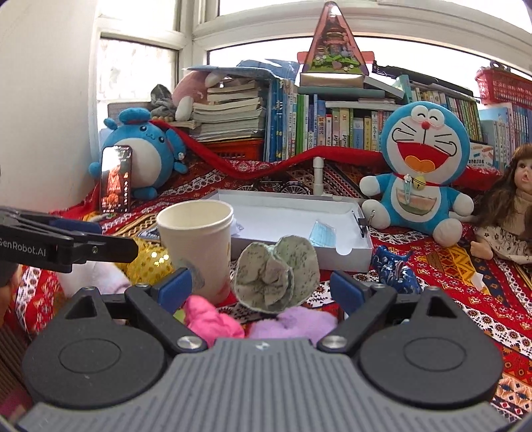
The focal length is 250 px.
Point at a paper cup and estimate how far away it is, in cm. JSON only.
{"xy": [196, 246], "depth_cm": 20.9}
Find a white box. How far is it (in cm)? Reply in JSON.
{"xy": [352, 254], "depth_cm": 28.0}
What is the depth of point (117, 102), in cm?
60.2
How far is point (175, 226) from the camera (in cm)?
24.7
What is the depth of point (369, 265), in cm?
28.2
